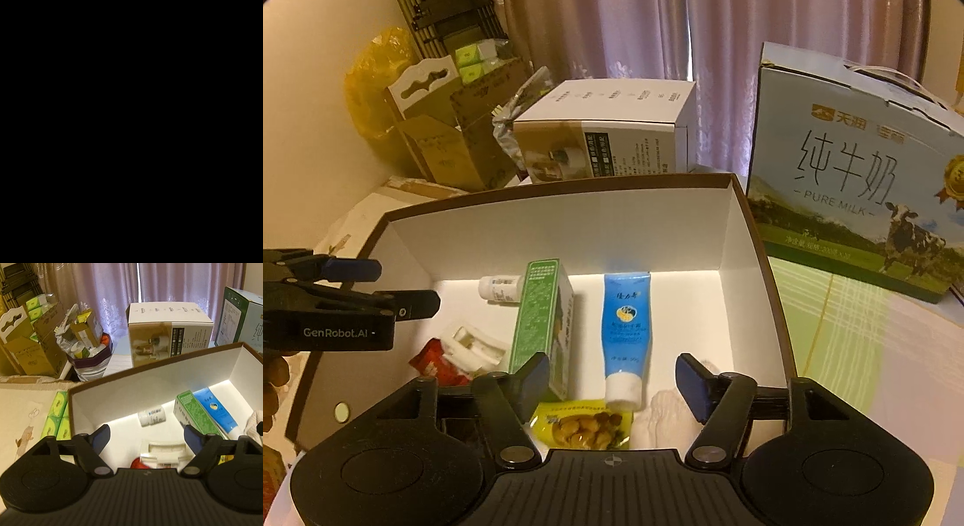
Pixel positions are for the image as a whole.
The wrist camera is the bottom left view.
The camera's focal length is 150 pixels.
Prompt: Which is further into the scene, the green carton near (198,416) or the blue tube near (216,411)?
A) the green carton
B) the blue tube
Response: B)

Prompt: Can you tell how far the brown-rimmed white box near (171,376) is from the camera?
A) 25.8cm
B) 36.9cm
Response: A)

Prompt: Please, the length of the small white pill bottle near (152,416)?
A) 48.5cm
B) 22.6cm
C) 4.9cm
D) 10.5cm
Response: C)

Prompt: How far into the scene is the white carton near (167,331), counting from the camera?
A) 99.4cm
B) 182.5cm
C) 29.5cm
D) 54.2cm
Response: C)

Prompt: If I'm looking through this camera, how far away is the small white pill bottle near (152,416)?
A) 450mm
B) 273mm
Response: B)

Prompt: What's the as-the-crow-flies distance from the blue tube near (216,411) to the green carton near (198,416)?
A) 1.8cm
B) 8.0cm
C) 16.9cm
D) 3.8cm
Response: B)

